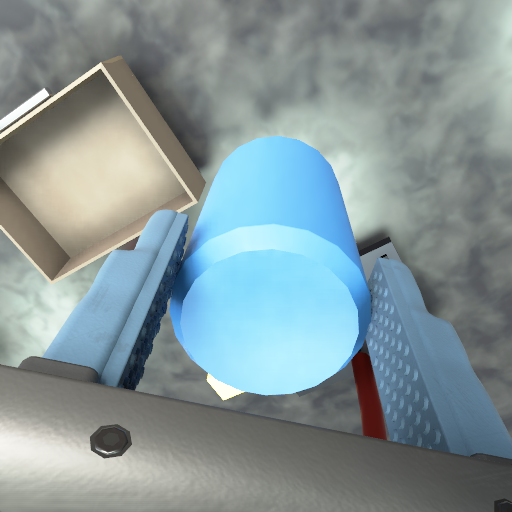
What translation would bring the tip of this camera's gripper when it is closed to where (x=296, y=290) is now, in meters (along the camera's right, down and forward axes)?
(0.004, 0.007, -0.021)

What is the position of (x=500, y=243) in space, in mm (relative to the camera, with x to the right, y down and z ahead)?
(253, -13, 499)

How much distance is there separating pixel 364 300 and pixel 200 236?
0.167 feet

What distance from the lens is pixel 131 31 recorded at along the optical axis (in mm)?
420

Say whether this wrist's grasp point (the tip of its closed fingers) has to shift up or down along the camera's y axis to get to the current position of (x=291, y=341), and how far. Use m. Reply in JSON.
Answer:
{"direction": "down", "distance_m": 0.023}

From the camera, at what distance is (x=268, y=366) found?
144 millimetres

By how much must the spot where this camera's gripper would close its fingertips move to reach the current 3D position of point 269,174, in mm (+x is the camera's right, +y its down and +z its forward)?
(-2, -30, 14)

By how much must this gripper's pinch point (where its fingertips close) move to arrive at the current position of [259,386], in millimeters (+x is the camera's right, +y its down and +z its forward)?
(-6, 38, -4)

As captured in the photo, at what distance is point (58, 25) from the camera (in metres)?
0.421

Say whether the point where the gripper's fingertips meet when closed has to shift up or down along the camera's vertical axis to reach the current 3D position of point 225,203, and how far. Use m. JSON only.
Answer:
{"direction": "up", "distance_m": 0.019}

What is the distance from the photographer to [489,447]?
8.7 cm

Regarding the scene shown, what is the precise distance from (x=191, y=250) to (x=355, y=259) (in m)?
0.047

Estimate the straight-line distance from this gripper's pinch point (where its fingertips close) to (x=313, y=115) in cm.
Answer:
32.6

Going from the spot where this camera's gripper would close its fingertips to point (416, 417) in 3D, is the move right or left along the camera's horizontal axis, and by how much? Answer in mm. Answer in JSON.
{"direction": "right", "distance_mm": 26}

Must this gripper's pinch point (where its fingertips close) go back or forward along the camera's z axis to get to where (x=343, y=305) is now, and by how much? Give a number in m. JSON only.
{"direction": "back", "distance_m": 0.020}

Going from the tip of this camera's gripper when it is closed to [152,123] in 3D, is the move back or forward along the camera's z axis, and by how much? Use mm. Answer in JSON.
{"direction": "forward", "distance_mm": 248}

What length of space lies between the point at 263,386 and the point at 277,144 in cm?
10.1

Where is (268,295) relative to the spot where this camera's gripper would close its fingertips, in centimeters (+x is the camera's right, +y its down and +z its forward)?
(-0.3, 0.9, -2.0)

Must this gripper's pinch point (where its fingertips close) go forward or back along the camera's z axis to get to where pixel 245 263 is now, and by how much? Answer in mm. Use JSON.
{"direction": "back", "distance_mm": 24}

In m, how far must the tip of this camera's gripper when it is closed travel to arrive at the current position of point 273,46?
0.325
